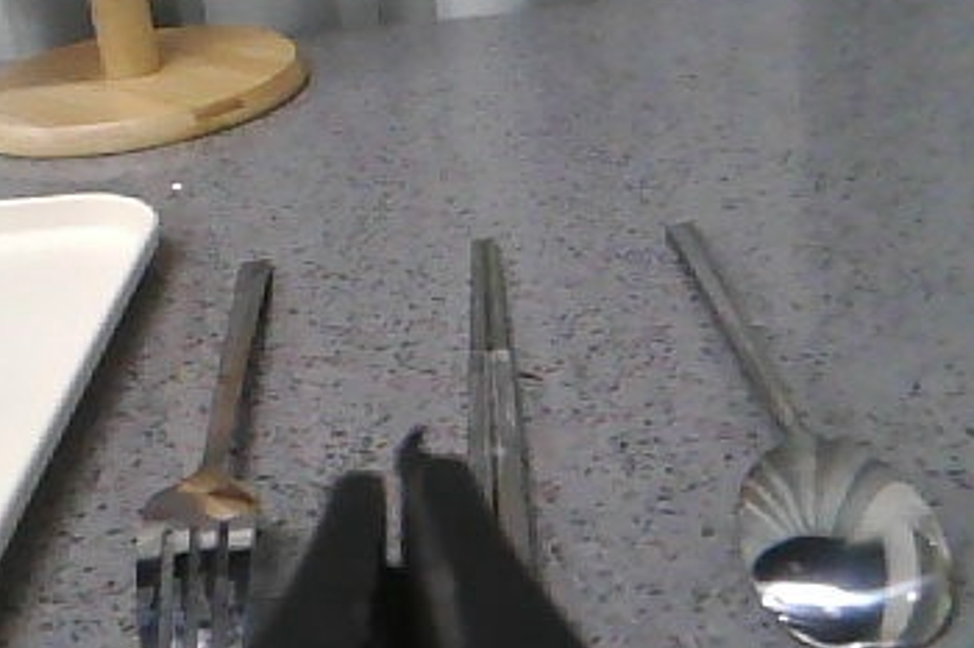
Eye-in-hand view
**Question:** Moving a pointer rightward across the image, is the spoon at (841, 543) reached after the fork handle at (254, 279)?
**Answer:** Yes.

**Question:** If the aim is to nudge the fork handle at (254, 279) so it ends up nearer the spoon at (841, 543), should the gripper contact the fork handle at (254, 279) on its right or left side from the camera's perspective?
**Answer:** Left.

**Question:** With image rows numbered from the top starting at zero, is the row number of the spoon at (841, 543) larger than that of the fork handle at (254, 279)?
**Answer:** Yes.

